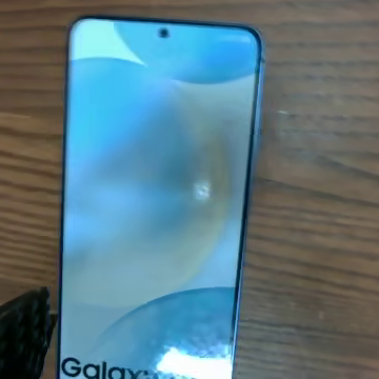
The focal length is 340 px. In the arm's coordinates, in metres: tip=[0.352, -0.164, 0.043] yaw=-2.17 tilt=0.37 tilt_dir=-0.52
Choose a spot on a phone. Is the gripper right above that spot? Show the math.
Phone: pixel (157, 189)
Going straight down, the gripper lands at: (216, 266)
Gap right in the image ≈ -0.024 m
Gap up in the image ≈ 0.030 m
Image right, in the arm's axes = (cos(yaw), sin(yaw)) = (cos(-2.17), sin(-2.17)) = (-0.564, -0.826)
Image up, in the arm's axes = (-sin(yaw), cos(yaw)) = (0.826, -0.564)
Move = gap right · image right + gap up · image up = -0.024 · (-0.564, -0.826) + 0.030 · (0.826, -0.564) = (0.038, 0.003) m
Goal = tip + move = (0.352, -0.164) + (0.038, 0.003) = (0.390, -0.161) m
Distance to move = √(0.038² + 0.003²) = 0.038 m
Lined up (within 0.02 m)? 0.038 ≥ 0.02, so no
